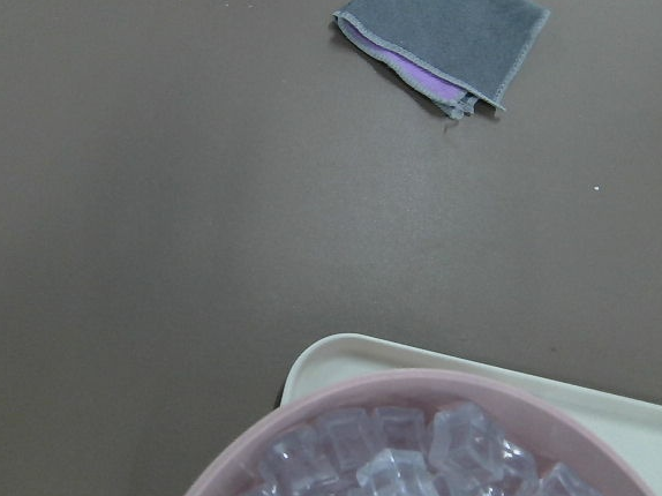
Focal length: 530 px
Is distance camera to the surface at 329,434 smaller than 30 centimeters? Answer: yep
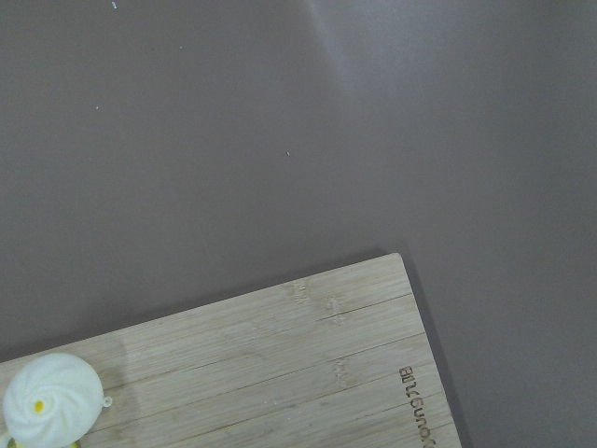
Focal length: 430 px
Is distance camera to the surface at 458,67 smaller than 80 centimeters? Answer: yep
